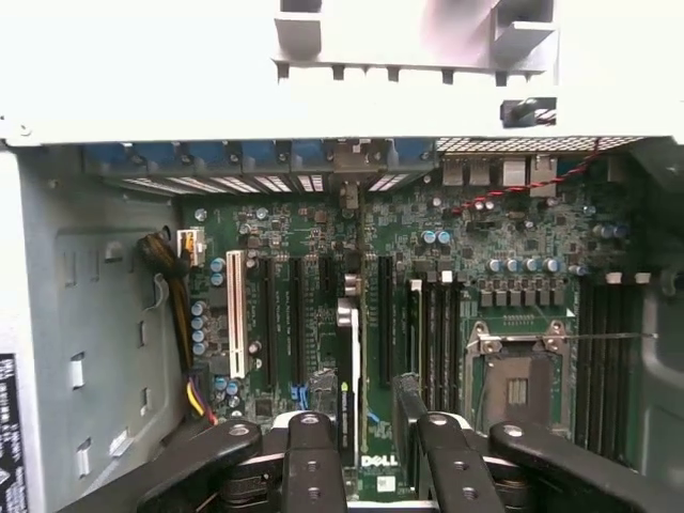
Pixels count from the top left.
### Range to the capacitors @ <200, 326>? I need it in inches. No need to be exact.
Roughly 11 inches from the viewpoint.

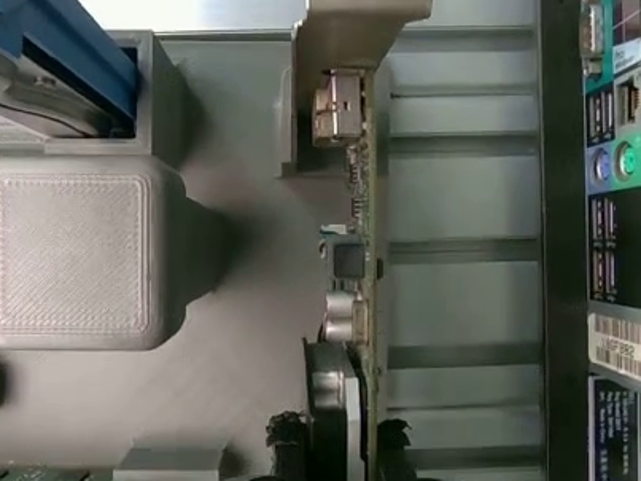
### Range to point <75, 61>? I need it in inches. No need to be exact.
Roughly 6 inches from the viewpoint.

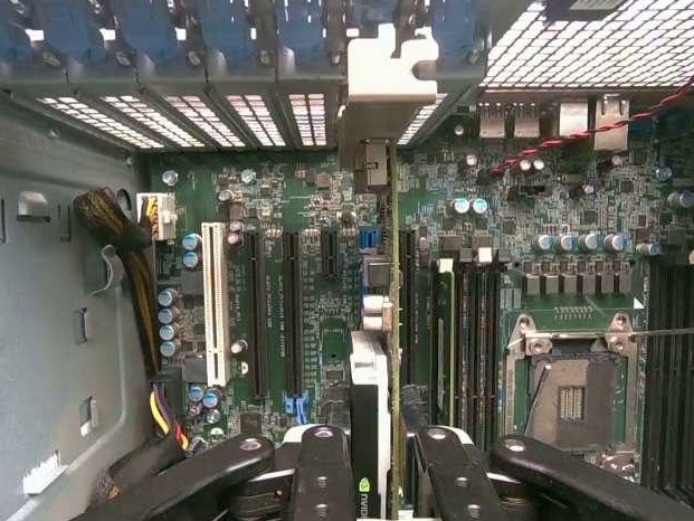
### Range to the motherboard @ <323, 206>? I need it in inches. No need to be exact.
Roughly 9 inches from the viewpoint.

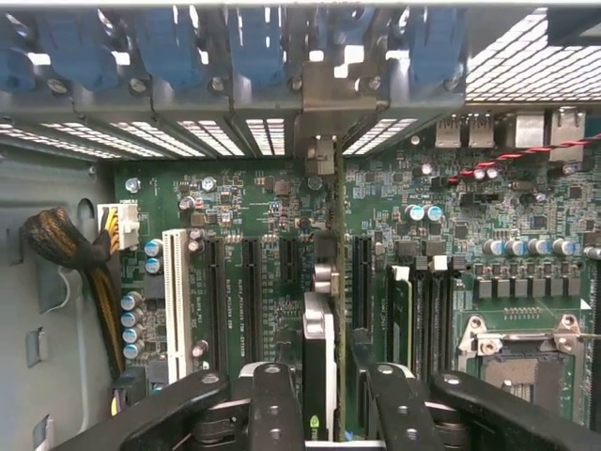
### Range to the motherboard @ <254, 216>? I need it in inches. No need to be exact.
Roughly 8 inches from the viewpoint.

